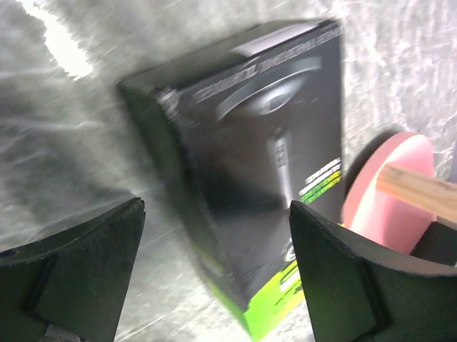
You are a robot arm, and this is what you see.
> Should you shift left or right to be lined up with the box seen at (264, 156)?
right
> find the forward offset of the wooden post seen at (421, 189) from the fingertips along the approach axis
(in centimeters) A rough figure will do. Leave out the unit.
7
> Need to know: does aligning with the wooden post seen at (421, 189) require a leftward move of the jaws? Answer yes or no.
no
